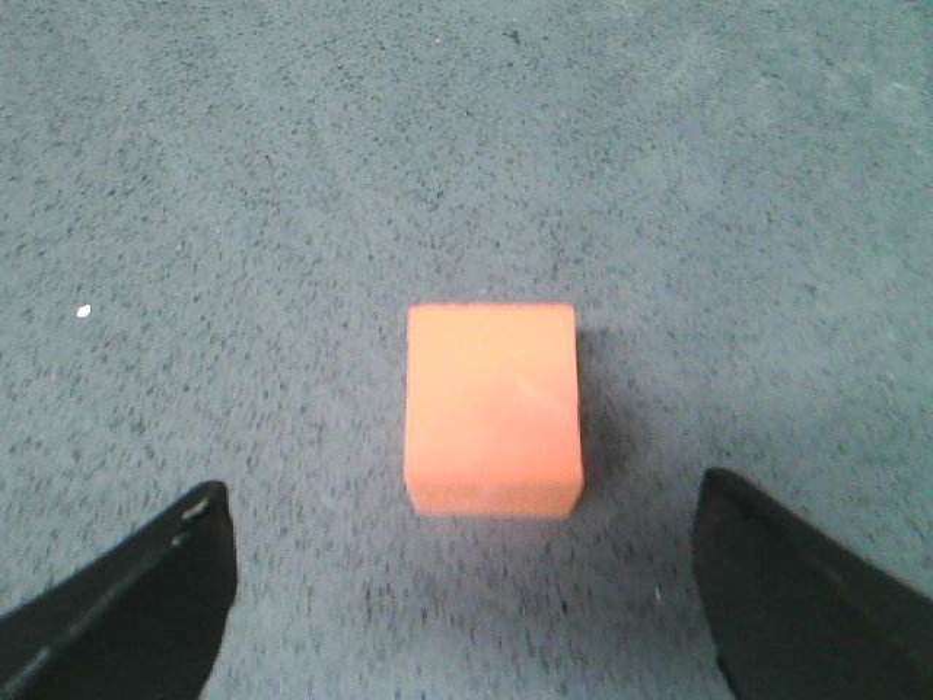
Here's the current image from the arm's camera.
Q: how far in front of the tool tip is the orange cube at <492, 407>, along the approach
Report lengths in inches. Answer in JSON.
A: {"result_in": 5}
